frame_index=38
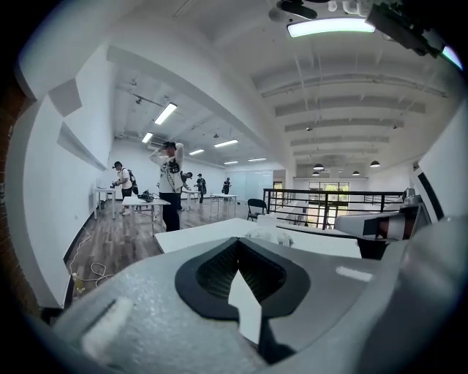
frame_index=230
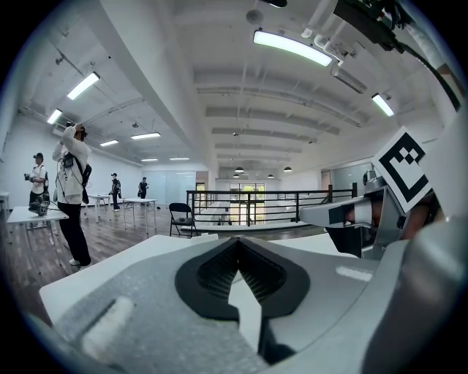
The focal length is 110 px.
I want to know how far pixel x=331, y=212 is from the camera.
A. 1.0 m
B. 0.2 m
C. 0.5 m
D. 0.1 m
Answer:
D.
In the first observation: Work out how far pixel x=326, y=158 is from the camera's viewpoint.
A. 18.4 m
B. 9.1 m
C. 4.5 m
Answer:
C.
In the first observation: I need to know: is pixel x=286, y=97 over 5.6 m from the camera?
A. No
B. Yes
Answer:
A.
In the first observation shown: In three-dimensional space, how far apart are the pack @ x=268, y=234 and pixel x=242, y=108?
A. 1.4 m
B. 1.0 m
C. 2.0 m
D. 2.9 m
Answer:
C.
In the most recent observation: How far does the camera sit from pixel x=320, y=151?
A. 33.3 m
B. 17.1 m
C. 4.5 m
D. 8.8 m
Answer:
C.
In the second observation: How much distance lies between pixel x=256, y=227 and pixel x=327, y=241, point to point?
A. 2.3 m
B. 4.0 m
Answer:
A.
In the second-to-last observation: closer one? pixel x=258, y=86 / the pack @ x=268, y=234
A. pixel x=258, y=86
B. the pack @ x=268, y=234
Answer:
B.
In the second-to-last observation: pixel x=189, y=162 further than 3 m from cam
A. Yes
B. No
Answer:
A.
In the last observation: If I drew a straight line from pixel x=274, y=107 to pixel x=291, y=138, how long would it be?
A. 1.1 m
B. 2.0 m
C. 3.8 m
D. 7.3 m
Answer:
B.
